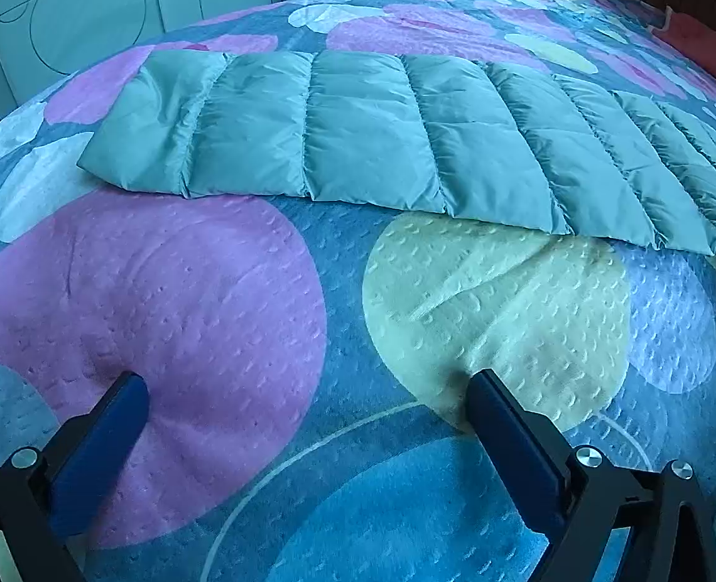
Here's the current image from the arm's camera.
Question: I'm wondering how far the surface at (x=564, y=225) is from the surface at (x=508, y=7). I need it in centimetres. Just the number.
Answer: 49.1

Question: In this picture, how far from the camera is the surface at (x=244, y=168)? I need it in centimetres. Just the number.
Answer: 13.8

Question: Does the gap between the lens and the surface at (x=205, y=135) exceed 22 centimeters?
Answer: No

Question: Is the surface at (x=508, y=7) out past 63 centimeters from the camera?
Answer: No

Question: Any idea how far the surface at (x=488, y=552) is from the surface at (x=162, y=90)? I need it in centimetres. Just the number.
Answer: 23.6

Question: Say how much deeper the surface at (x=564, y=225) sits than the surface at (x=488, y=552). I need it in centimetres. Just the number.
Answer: 5.8

